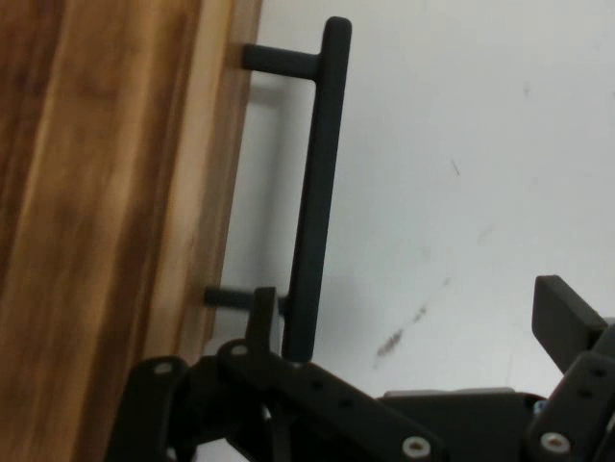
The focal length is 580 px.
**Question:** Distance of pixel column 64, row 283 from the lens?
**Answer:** Looks like 0.202 m.

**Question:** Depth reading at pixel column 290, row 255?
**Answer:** Approximately 0.340 m.

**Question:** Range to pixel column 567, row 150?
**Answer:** I'd estimate 0.357 m.

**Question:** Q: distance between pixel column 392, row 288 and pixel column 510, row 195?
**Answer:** It comes to 0.092 m.

